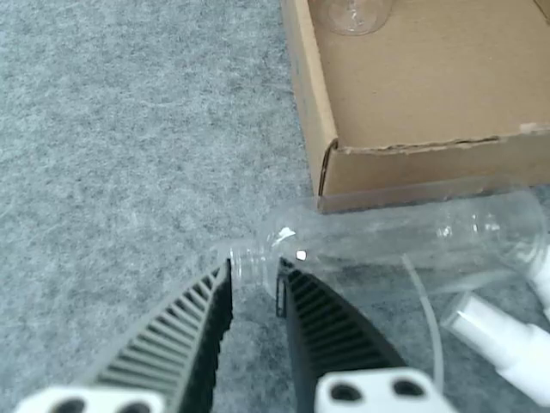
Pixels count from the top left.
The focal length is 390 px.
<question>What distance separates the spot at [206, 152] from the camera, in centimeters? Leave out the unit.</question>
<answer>20.5</answer>
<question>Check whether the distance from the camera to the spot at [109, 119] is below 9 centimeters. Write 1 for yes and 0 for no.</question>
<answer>0</answer>
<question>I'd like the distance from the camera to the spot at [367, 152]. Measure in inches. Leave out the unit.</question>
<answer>5.3</answer>
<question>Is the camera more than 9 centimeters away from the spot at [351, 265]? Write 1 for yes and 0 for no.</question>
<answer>1</answer>
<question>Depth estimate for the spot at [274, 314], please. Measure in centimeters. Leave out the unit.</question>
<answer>17.0</answer>
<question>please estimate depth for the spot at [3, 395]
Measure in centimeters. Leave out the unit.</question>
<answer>16.1</answer>
